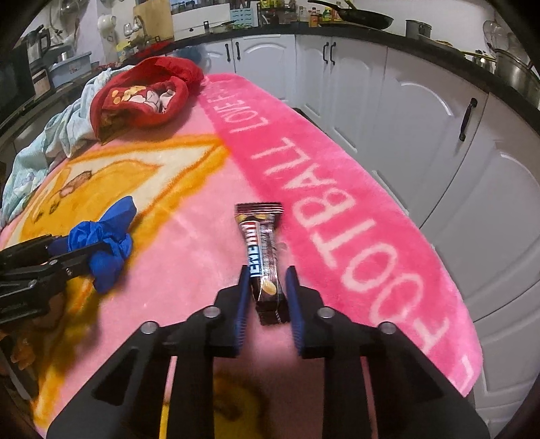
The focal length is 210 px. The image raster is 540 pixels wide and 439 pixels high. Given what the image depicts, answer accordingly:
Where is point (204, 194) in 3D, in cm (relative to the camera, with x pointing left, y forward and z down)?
(5.5, 17.1, -2.3)

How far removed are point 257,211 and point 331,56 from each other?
1.048 m

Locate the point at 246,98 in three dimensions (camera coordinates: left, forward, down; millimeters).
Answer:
(38, 322, -219)

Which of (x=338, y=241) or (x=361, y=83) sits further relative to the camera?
(x=361, y=83)

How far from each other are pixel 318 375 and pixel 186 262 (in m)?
0.108

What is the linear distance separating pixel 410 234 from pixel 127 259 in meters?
0.223

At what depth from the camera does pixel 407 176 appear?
1.949 ft

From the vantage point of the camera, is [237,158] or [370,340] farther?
[237,158]

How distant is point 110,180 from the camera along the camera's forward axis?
0.659 feet

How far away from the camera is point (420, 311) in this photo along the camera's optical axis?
98 millimetres

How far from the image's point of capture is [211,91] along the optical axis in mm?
381

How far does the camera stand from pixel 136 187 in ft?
0.608

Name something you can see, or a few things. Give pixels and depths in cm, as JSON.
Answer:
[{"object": "brown snack-bar wrapper", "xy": [265, 257], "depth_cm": 11.8}]

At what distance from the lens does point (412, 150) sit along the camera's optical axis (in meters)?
0.526

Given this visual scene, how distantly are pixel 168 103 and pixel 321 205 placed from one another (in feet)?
0.793

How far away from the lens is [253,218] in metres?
0.136

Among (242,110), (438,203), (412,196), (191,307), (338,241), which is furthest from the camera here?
(412,196)

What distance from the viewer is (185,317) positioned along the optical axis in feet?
0.355
